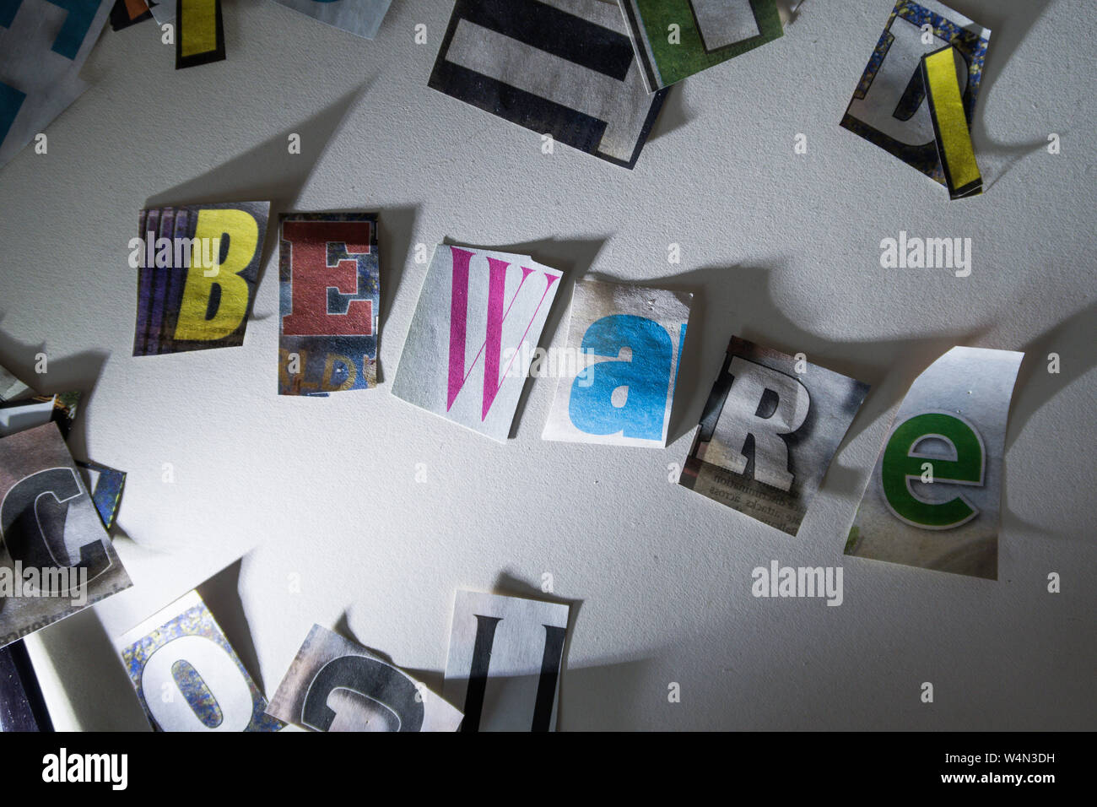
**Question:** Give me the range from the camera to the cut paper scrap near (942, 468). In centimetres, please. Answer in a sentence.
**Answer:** It's about 12.4 cm away.

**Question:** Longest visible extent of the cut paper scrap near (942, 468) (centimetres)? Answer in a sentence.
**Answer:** My estimate is 3.8 cm.

